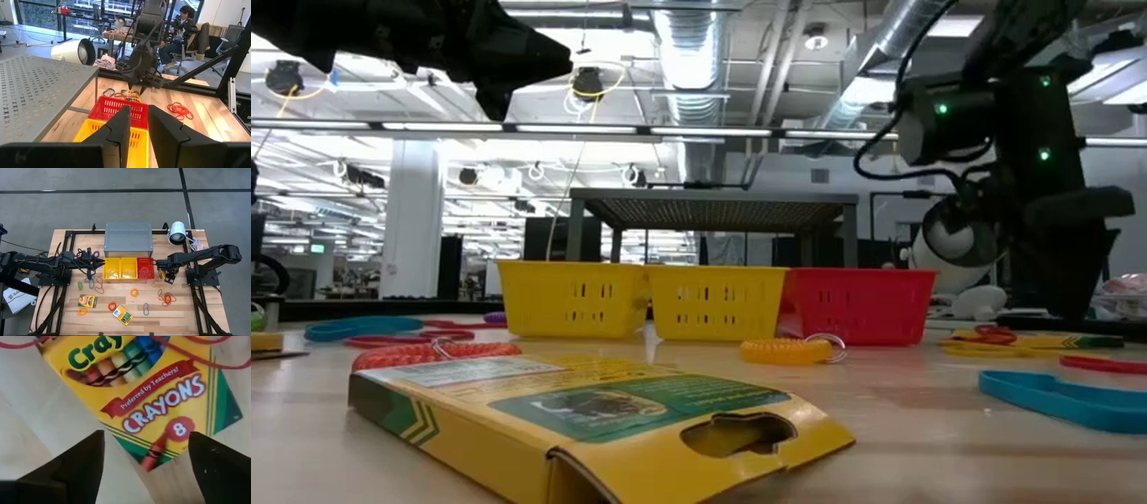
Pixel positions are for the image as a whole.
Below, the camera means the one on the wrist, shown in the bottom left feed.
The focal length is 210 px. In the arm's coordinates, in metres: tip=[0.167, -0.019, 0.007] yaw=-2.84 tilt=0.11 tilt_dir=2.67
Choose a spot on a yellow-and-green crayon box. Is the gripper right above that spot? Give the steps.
Yellow-and-green crayon box: at (137, 383)
Spot straight below the gripper: (144, 426)
Error right in the image ≈ -0.005 m
Error up in the image ≈ 0.026 m
Image right, in the arm's axes = (cos(yaw), sin(yaw)) = (cos(-2.84), sin(-2.84)) = (-0.955, -0.297)
Image up, in the arm's axes = (-sin(yaw), cos(yaw)) = (0.297, -0.955)
Move = error right × image right + error up × image up = -0.005 × (-0.955, -0.297) + 0.026 × (0.297, -0.955) = (0.012, -0.023) m
New position = tip + move = (0.167, -0.019) + (0.012, -0.023) = (0.179, -0.042) m
Distance to move = √(0.012² + (-0.023)²) = 0.026 m
Lined up (within 0.02 m)? 0.026 ≥ 0.02, so no
